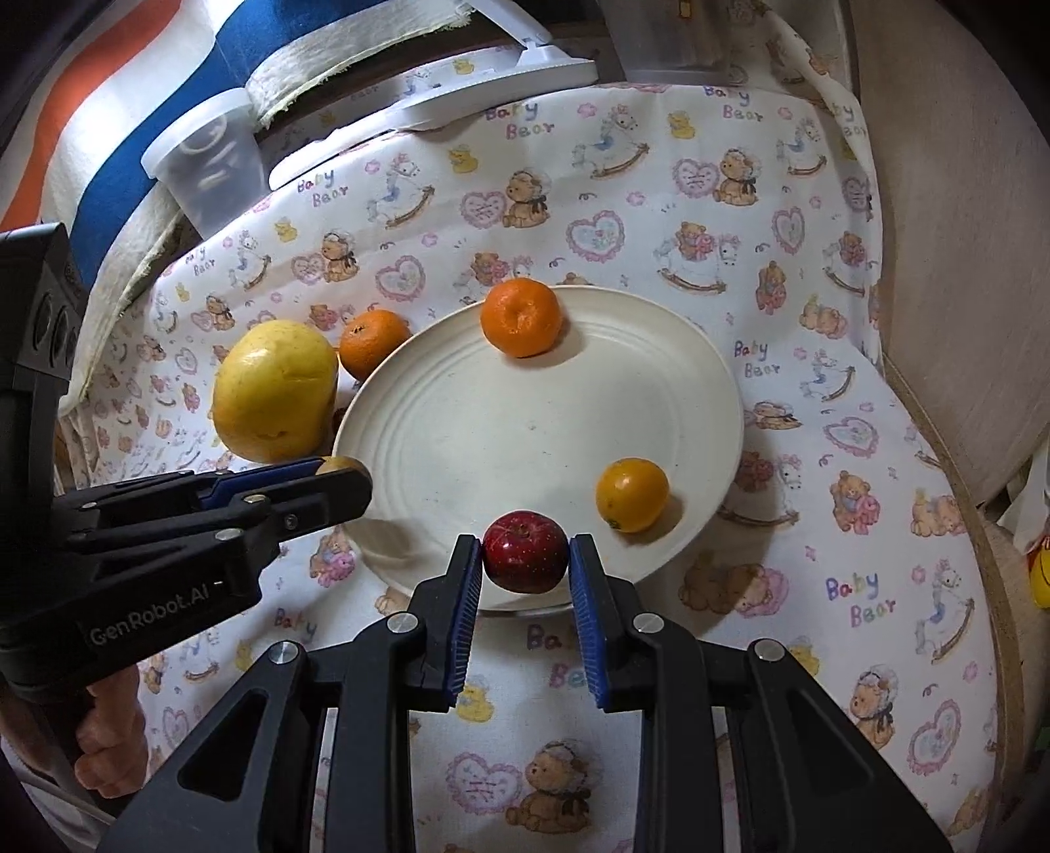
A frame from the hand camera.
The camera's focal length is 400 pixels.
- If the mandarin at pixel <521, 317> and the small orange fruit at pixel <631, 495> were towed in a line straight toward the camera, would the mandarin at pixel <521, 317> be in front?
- no
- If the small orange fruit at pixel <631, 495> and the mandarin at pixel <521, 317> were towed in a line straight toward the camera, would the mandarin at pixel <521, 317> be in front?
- no
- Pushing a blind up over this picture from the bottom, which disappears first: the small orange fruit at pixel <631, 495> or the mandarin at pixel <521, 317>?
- the small orange fruit
